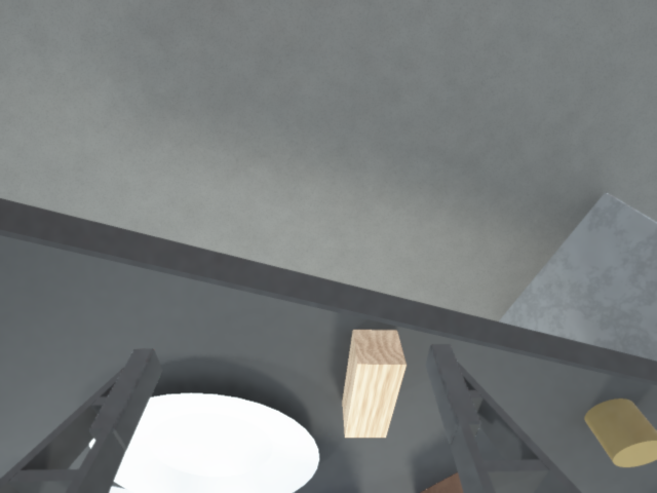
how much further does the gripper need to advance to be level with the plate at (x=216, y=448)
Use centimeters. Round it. 8 centimetres
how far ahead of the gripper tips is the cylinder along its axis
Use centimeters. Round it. 6 centimetres
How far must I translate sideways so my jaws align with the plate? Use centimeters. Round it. 8 centimetres left
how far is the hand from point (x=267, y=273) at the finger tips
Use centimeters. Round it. 11 centimetres
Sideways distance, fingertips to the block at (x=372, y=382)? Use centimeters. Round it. 4 centimetres right
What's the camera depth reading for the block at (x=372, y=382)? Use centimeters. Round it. 21 centimetres
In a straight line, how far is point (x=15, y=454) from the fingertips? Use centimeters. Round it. 33 centimetres
